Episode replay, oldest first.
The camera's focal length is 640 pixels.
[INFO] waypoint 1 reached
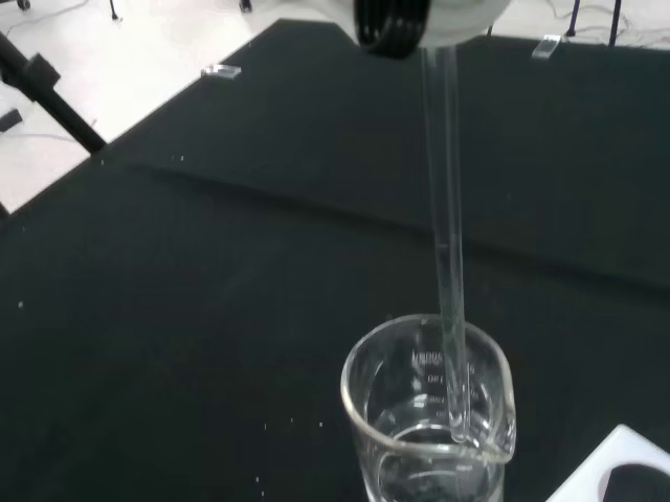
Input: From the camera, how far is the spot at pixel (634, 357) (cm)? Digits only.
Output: 36.2
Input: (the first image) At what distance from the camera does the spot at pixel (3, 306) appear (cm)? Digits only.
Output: 47.3
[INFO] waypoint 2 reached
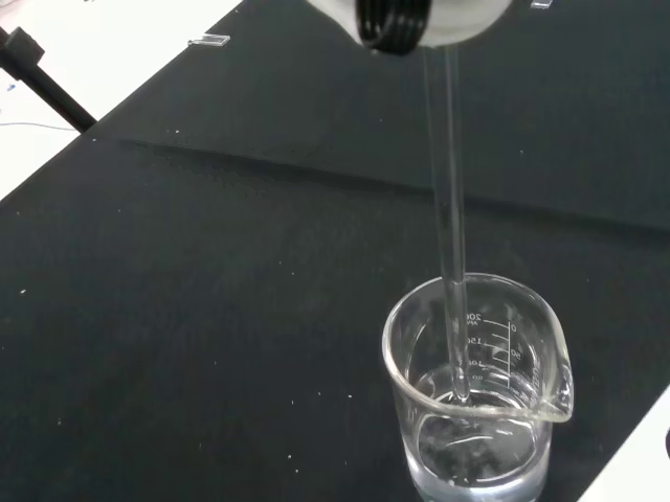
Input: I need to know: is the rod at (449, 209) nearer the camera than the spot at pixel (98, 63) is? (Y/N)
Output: Y.
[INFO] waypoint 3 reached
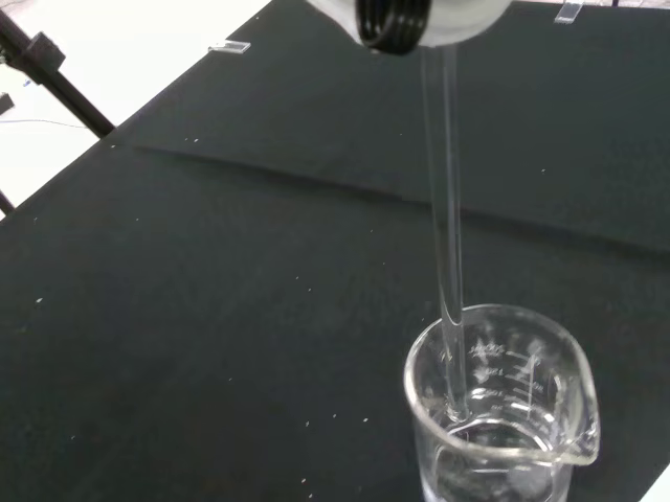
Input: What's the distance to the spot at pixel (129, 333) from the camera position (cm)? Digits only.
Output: 41.6
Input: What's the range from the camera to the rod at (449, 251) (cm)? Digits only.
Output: 41.8
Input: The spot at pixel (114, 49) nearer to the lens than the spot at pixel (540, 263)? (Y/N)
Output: N.
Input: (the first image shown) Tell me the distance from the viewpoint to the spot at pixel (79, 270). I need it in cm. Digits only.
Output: 49.1
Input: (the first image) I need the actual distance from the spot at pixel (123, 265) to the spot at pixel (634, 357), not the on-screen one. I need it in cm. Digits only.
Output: 35.7
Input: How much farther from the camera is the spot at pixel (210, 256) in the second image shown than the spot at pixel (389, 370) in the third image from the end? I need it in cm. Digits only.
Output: 15.8
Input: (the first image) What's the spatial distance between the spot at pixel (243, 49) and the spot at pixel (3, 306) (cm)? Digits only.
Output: 43.1
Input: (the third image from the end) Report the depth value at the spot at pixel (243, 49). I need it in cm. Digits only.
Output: 76.9
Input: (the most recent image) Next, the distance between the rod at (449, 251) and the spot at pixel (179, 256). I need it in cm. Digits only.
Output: 19.2
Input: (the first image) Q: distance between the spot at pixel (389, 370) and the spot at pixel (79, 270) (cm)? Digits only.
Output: 30.2
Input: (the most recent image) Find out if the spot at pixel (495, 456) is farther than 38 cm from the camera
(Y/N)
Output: N.
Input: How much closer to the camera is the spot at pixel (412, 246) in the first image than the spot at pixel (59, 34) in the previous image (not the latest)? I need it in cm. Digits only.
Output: 211.6
